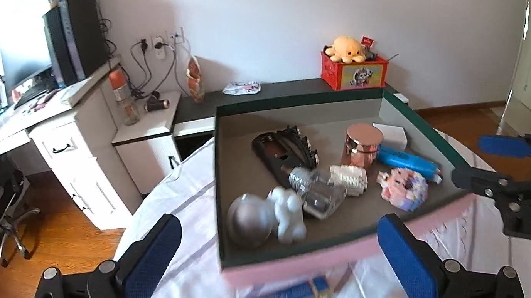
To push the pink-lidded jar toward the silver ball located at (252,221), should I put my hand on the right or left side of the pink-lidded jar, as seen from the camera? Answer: Right.
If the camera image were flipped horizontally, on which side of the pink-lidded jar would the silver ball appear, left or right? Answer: Right.
